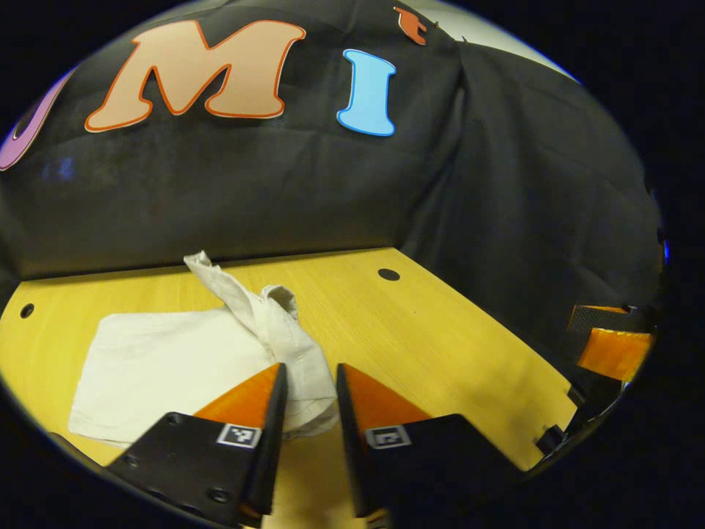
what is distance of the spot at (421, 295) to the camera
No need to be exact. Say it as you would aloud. Five hundred thirty-four millimetres.
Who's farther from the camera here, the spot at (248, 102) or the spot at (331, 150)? The spot at (331, 150).
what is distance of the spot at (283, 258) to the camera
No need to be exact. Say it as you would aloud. Five hundred thirty-four millimetres.
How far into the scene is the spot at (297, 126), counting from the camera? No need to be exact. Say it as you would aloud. Three hundred thirty-seven millimetres.
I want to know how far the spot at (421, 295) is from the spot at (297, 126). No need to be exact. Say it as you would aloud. Four hundred seventy-eight millimetres.
